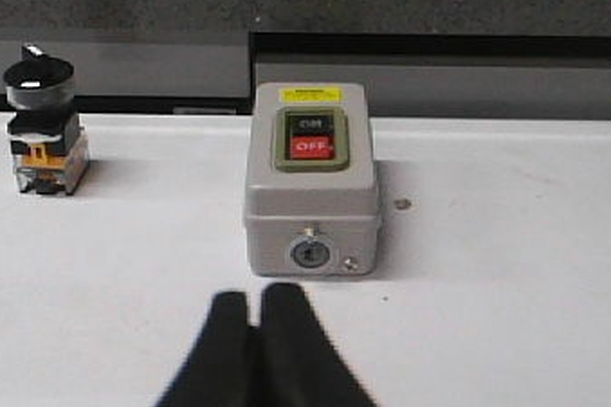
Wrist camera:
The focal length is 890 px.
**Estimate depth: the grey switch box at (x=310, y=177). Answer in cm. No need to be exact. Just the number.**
38

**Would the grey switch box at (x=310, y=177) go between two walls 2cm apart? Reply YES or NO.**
NO

